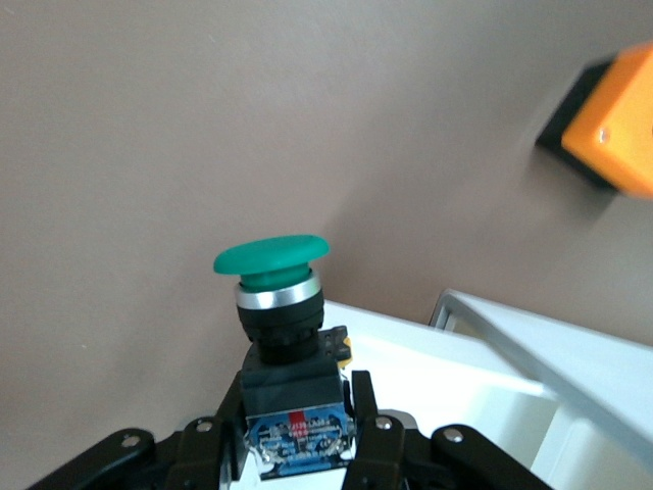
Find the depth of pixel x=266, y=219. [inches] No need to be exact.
Depth: 12in.
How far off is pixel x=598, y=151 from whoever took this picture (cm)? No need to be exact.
That's 26cm.
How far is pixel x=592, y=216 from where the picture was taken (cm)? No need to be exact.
Maybe 32cm.
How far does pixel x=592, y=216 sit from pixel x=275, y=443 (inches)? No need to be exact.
Roughly 12in in a straight line.
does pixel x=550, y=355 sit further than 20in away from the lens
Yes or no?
no
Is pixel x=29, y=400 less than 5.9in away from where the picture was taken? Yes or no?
no
